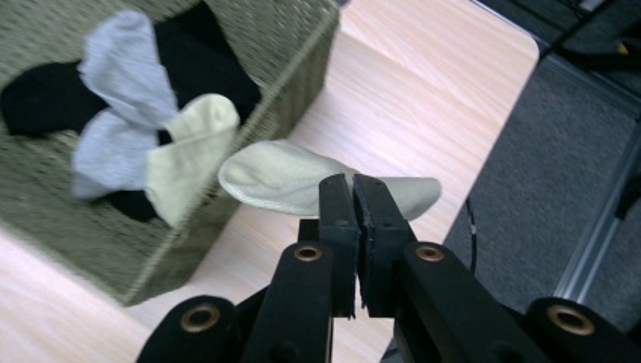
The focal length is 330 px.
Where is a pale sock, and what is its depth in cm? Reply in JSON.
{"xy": [183, 162], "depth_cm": 29.3}
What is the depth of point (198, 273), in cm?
32.3
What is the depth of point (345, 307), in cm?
8.1
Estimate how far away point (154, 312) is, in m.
0.32
